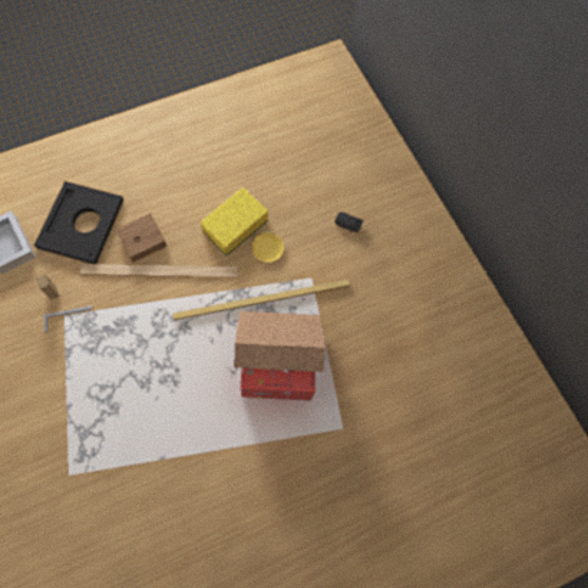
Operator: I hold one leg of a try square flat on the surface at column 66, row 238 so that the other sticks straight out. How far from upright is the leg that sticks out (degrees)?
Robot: 0°
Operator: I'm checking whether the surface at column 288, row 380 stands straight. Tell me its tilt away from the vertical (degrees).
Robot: 90°
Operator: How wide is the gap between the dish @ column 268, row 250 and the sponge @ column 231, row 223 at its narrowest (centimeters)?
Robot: 1.1 cm
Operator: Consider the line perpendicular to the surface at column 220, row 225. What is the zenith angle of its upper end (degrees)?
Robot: 0°
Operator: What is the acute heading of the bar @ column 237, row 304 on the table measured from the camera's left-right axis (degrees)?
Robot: 13°
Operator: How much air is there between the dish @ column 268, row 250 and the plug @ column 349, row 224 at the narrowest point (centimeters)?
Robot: 9.3 cm
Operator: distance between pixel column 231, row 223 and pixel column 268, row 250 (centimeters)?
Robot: 7.6 cm
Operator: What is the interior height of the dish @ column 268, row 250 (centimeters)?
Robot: 0.7 cm
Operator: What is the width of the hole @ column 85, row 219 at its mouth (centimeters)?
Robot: 4.5 cm
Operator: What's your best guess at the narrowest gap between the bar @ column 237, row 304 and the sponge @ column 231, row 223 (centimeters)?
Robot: 8.1 cm
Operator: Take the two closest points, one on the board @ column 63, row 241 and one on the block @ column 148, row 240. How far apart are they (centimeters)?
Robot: 1.5 cm
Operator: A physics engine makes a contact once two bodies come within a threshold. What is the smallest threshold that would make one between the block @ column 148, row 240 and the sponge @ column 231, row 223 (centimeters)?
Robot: 6.2 cm
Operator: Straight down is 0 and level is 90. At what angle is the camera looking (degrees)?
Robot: 19°
